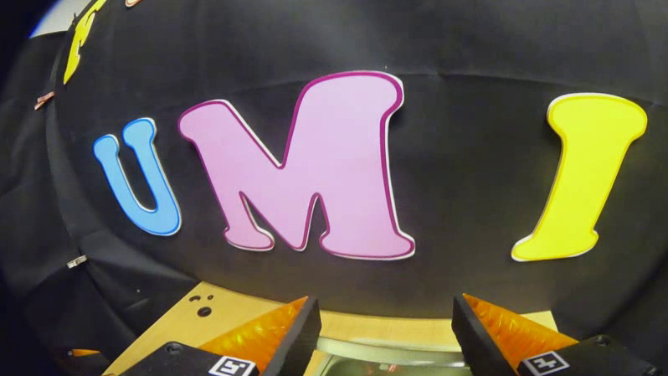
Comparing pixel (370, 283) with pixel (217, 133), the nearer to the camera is pixel (217, 133).
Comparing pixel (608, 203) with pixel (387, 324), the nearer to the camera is pixel (608, 203).
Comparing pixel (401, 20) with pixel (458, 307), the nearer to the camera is pixel (458, 307).
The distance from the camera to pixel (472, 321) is 4.0 inches.
